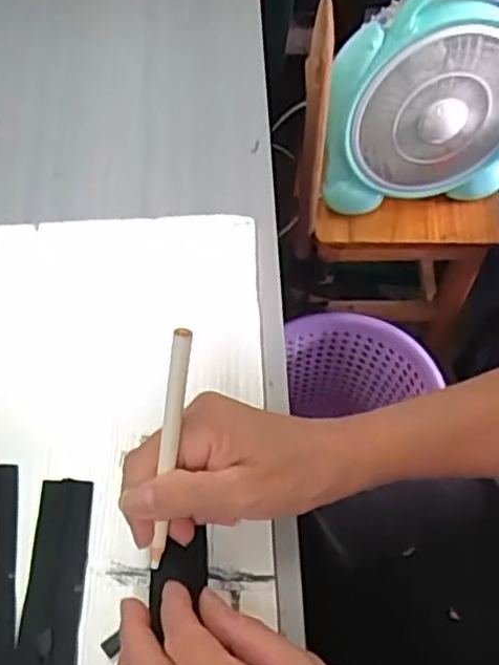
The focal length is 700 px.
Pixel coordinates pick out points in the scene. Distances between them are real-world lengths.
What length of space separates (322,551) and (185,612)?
19.9cm

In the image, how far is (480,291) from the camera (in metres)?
1.097

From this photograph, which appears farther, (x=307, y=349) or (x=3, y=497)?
(x=307, y=349)

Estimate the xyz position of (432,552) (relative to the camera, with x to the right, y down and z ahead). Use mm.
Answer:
(127, 154, 489)

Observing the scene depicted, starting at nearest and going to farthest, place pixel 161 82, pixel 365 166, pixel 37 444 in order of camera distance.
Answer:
pixel 37 444
pixel 161 82
pixel 365 166

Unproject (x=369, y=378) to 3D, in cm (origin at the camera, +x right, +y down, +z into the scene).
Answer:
(16.9, 7.0, 103.3)

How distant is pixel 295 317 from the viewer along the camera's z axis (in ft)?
3.337

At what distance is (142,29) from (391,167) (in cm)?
35.3

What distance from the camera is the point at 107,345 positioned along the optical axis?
1.477ft

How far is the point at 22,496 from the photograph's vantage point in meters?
0.391

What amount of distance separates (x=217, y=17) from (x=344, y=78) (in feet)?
0.585

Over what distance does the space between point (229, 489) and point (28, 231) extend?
0.253 m

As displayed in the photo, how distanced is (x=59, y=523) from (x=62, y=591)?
0.131 feet

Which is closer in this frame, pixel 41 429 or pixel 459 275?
pixel 41 429

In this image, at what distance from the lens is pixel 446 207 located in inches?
35.73

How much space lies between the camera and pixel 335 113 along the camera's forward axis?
2.609 ft

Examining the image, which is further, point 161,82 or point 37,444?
point 161,82

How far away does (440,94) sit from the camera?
2.613 ft

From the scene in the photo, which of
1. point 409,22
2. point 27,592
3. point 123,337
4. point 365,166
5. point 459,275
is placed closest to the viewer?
point 27,592

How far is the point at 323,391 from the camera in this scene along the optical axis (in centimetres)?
105.0

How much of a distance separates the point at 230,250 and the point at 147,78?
0.202 m

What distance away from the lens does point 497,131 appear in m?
0.844

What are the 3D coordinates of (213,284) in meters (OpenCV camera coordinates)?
(-0.025, -0.029, 0.471)
